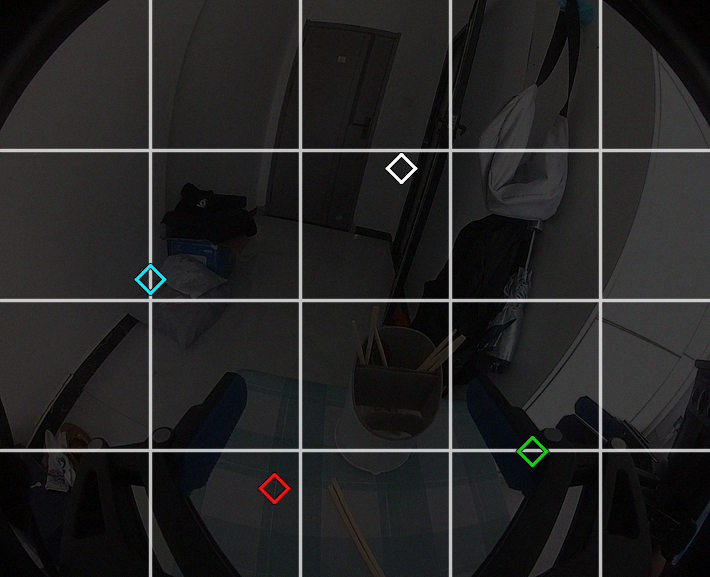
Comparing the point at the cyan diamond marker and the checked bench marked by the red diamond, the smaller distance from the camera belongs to the checked bench marked by the red diamond.
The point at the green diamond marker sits 6 cm from the camera.
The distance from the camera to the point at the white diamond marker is 218 cm.
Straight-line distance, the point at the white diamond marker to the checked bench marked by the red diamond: 242 cm.
